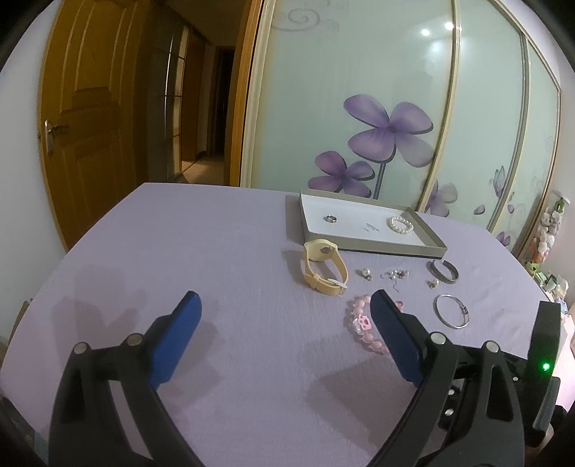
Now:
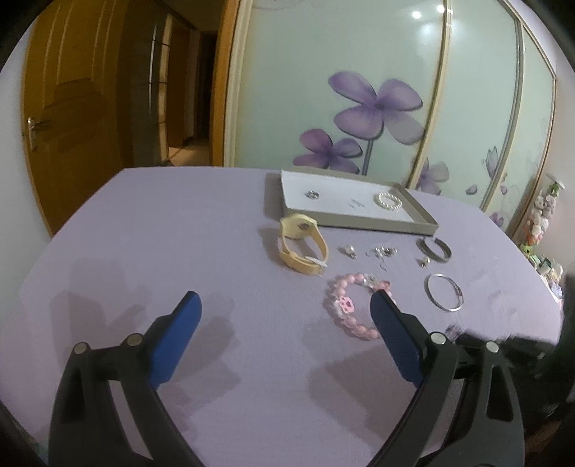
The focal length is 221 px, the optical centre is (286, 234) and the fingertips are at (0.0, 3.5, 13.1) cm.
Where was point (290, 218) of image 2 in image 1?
[313, 243]
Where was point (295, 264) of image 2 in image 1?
[318, 285]
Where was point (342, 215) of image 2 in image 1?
[358, 239]
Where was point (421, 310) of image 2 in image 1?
[427, 323]
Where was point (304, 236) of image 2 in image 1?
[325, 259]
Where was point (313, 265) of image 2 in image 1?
[334, 287]
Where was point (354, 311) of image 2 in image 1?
[371, 328]
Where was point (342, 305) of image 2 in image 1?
[360, 322]
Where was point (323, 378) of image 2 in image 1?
[331, 384]
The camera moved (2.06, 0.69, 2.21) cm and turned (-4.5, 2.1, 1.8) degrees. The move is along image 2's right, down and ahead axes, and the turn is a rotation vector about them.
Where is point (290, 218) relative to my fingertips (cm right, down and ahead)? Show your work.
Match in image 1: (313, 243)
Lens distortion: small
Corrected for the turn = (313, 243) rotated by (4.5, -2.1, -1.8) degrees = (305, 225)
Shift in x = 305 - 290 = 15 px
Pixels from centre = 305 - 286 = 19 px
Depth = (focal length * move right - pixels from centre * move ahead) / shift = (221 * 2.06 - 19 * 2.21) / 15 = (455.26 - 41.99) / 15 = 413.27 / 15 = 27.6 cm
Right of the camera = (x - centre x) * depth / focal length = (290 - 286) * 27.6 / 221 = 0.5 cm
Down from the camera = (y - centre y) * depth / focal length = (218 - 234) * 27.6 / 221 = -2.0 cm
Offset = (right, down, depth) - fingertips = (0.5, -2.0, 27.6) - (0.0, 3.5, 13.1) = (0.5, -5.5, 14.5) cm
Between the fingers? no
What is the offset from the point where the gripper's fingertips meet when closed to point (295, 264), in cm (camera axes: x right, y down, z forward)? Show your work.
Match in image 1: (318, 285)
Lens distortion: small
Corrected for the turn = (318, 285) rotated by (4.5, -2.1, -1.8) degrees = (311, 266)
Shift in x = 311 - 295 = 16 px
Pixels from centre = 311 - 286 = 25 px
Depth = (focal length * move right - pixels from centre * move ahead) / shift = (221 * 2.06 - 25 * 2.21) / 16 = (455.26 - 55.25) / 16 = 400.01 / 16 = 25.0 cm
Right of the camera = (x - centre x) * depth / focal length = (295 - 286) * 25.0 / 221 = 1.0 cm
Down from the camera = (y - centre y) * depth / focal length = (264 - 234) * 25.0 / 221 = 3.4 cm
Offset = (right, down, depth) - fingertips = (1.0, 3.4, 25.0) - (0.0, 3.5, 13.1) = (1.0, -0.1, 11.9) cm
Between the fingers? no
